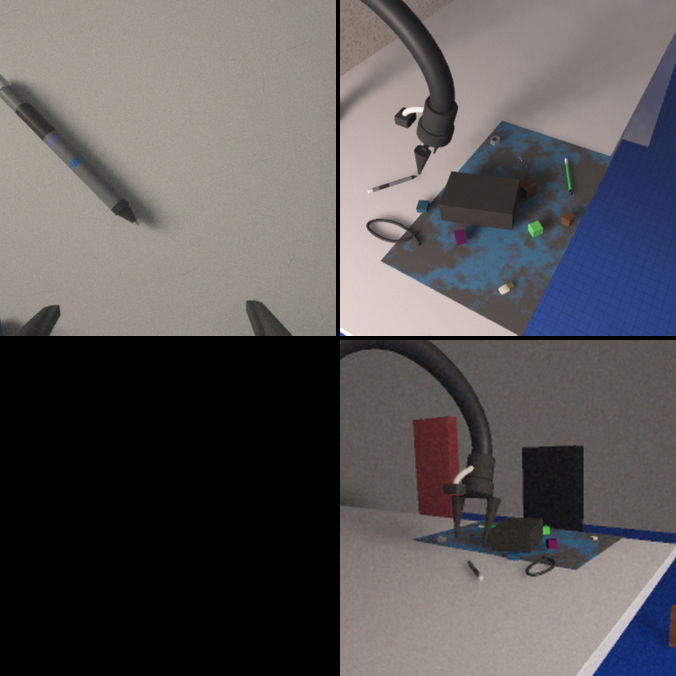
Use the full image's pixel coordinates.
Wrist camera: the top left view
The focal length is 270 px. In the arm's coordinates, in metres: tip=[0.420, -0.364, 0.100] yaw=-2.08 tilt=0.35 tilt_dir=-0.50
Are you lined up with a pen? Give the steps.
Pen: pixel (61, 147)
Spot straight below the gripper: (160, 274)
Error right in the picture ≈ -0.054 m
Error up in the picture ≈ 0.074 m
Picture right, in the arm's axes = (cos(yaw), sin(yaw)) = (cos(-2.08), sin(-2.08)) = (-0.487, -0.873)
Picture up, in the arm's axes = (-sin(yaw), cos(yaw)) = (0.873, -0.487)
Move = error right × picture right + error up × picture up = -0.054 × (-0.487, -0.873) + 0.074 × (0.873, -0.487) = (0.091, 0.011) m
Target = tip + move = (0.420, -0.364) + (0.091, 0.011) = (0.511, -0.353) m
Length of the move = √(0.091² + 0.011²) = 0.092 m
Lined up (within 0.02 m)? 0.092 ≥ 0.02, so no
